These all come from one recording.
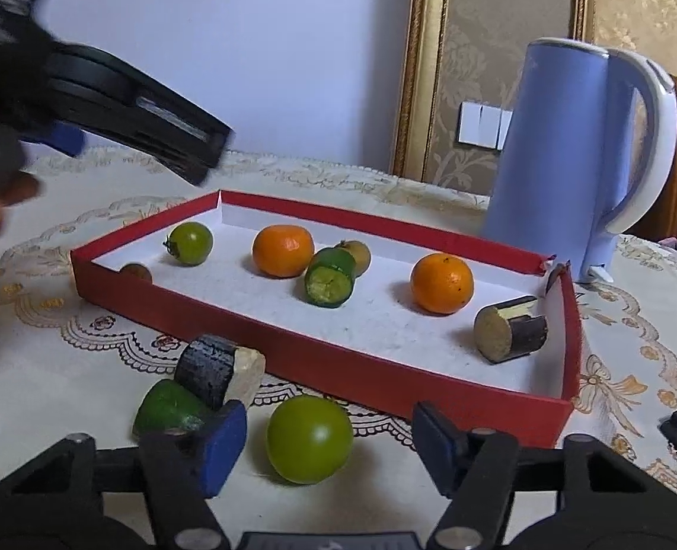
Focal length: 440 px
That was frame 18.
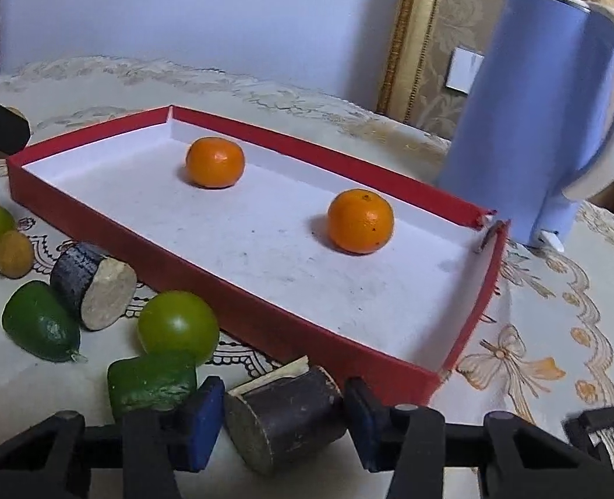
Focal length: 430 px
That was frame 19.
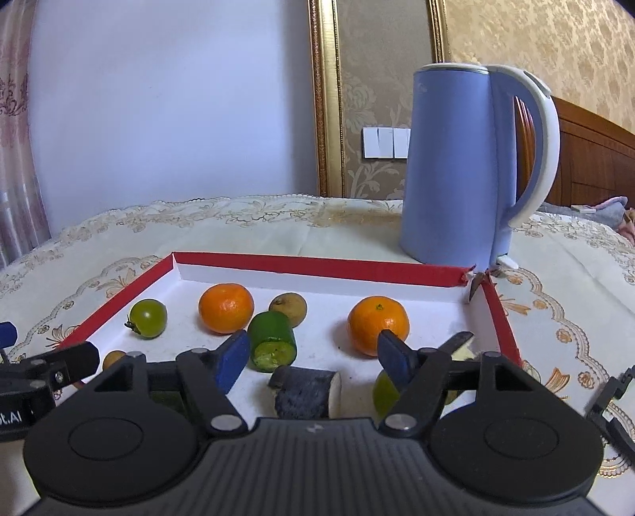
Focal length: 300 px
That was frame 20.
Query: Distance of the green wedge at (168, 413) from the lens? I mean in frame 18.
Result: approximately 6.4 inches
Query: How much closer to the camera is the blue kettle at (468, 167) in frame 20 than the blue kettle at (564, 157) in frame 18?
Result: 3.9 inches
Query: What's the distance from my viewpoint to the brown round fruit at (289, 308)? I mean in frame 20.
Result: approximately 8.9 inches
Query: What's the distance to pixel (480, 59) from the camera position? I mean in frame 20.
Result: approximately 27.3 inches
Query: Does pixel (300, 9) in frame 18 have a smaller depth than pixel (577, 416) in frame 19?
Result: no
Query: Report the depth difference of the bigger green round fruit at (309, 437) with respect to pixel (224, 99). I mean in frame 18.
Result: approximately -34.0 inches
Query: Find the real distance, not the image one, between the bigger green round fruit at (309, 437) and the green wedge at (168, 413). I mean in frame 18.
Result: approximately 2.3 inches
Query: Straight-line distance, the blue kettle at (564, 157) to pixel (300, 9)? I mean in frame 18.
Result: approximately 32.1 inches
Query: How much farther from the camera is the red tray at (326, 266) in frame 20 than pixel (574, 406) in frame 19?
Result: 2.8 inches
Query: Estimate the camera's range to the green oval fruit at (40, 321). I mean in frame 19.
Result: approximately 6.3 inches
